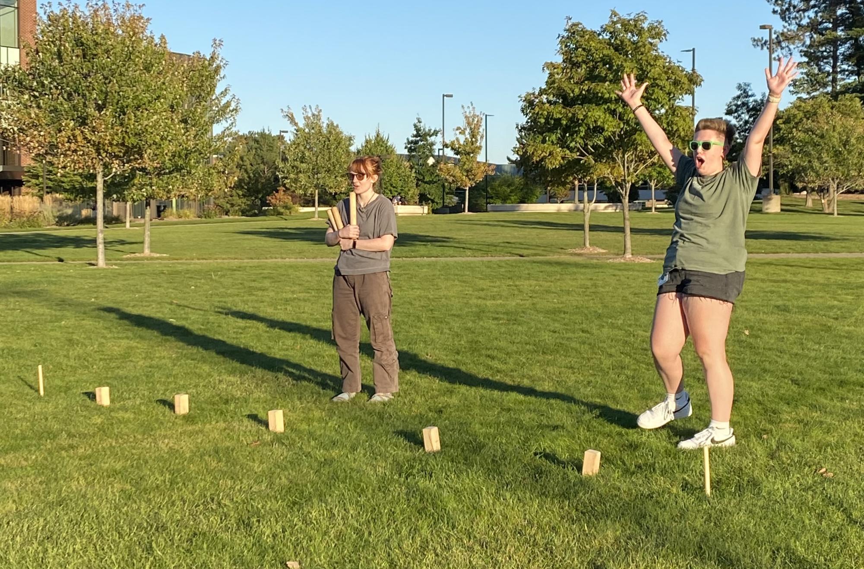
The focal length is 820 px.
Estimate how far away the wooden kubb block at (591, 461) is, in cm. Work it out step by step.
Opposite edges: (593, 449), (589, 475)
True size ≈ 13.1 cm
Size in the image = sqrt((593 - 589)^2 + (475 - 449)^2) = 26 px
Depth = focal length * true size / size in the image = 820 * 13.1 / 26 = 413.2 cm
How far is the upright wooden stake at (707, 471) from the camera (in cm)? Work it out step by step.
Opposite edges: (705, 445), (707, 496)
True size ≈ 23.7 cm
Size in the image = sqrt((707 - 705)^2 + (496 - 445)^2) = 51 px
Depth = focal length * true size / size in the image = 820 * 23.7 / 51 = 381.1 cm
